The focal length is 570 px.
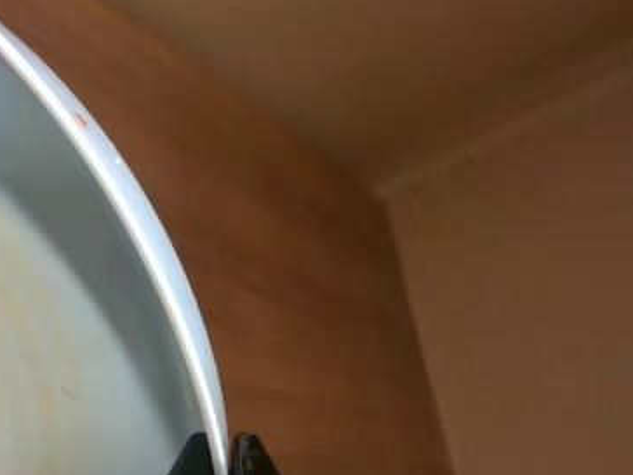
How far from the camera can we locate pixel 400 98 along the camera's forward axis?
2.371 ft

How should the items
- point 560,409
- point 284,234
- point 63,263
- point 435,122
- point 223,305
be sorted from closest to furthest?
point 63,263
point 223,305
point 284,234
point 560,409
point 435,122

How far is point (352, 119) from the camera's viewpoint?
0.740 metres

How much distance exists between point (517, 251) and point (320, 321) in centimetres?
29.3

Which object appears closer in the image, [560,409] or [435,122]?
[560,409]

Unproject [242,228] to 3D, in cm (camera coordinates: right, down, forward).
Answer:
(-7.3, -0.8, 54.4)

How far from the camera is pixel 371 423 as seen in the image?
0.599m

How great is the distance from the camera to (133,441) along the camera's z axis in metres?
0.106

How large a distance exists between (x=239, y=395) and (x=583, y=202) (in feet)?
1.622

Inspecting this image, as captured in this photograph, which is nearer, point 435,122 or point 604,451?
point 604,451

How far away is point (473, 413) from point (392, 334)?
0.133 meters

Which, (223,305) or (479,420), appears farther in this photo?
(479,420)

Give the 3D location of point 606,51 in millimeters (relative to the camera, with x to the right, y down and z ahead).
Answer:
(333, -217, 726)

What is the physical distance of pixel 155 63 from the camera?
0.535 meters

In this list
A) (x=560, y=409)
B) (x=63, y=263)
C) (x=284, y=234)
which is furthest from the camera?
(x=560, y=409)

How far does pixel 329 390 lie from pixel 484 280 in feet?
0.970

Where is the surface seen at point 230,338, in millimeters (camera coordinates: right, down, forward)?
(-72, 84, 463)

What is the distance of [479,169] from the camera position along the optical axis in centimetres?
80.0

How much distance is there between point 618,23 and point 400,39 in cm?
24.6

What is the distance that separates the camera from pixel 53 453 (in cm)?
10.9

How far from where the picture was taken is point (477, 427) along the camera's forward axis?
2.343ft

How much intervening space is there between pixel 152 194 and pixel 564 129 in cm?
54.1

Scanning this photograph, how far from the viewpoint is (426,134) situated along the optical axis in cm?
79.7
